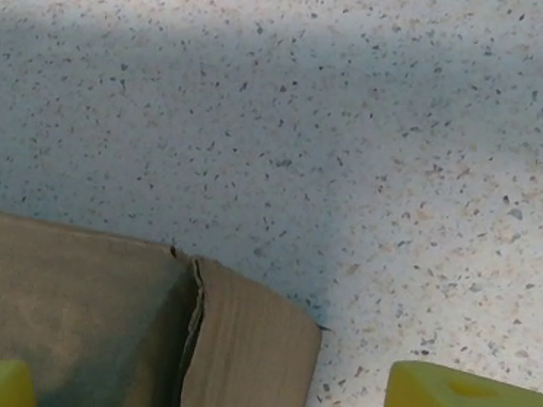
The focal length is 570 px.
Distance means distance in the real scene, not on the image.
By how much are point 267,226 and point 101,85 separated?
0.126 meters

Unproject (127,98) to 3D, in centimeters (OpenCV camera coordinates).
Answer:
(-7.9, -5.8, 30.4)

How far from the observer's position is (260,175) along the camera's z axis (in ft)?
0.914

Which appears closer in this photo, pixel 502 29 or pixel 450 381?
pixel 450 381

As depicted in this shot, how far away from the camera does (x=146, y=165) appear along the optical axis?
29.3 centimetres

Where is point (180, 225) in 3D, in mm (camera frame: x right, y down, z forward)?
(-46, 11, 282)

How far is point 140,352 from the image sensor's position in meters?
0.101

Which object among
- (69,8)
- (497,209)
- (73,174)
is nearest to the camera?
(497,209)

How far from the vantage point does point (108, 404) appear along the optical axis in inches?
3.75

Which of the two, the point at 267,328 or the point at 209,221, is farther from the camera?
the point at 209,221

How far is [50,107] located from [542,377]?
0.892 ft

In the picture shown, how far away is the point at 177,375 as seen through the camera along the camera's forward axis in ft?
0.355

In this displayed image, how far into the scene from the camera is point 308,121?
0.280 meters

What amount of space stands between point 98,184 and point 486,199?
18.8 centimetres

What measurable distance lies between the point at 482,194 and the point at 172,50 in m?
0.170

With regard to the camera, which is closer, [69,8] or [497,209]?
[497,209]

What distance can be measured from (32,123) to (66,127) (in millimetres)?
24

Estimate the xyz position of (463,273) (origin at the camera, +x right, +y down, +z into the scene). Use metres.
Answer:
(0.079, 0.029, 0.251)

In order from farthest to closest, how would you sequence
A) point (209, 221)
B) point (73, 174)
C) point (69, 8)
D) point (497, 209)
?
point (69, 8) > point (73, 174) > point (209, 221) > point (497, 209)

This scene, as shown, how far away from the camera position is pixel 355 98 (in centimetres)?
27.7

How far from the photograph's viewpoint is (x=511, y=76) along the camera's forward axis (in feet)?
0.867

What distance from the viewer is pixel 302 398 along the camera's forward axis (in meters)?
0.238

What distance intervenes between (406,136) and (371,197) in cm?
3.2
